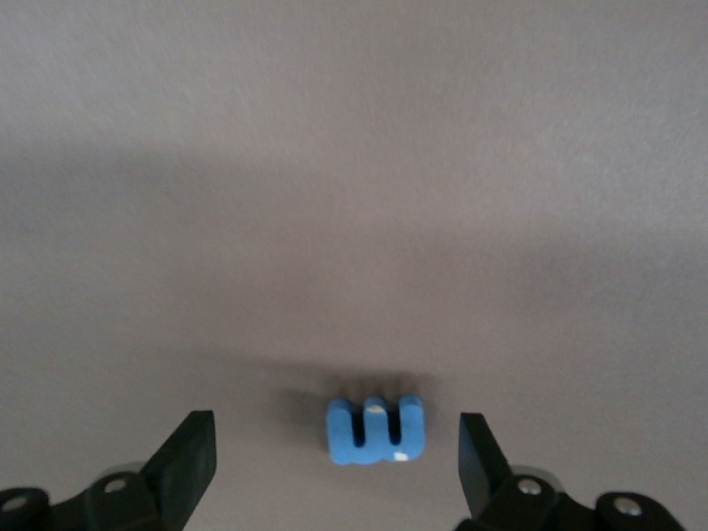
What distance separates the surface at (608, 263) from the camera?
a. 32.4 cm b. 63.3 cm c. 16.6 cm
c
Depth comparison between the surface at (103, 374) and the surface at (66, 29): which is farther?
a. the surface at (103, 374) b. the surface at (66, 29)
a
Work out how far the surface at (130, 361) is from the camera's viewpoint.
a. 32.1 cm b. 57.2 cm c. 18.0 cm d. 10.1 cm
c
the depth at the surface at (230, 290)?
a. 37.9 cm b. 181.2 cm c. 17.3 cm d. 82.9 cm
c
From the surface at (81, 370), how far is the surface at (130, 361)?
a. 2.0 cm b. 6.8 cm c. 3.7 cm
a
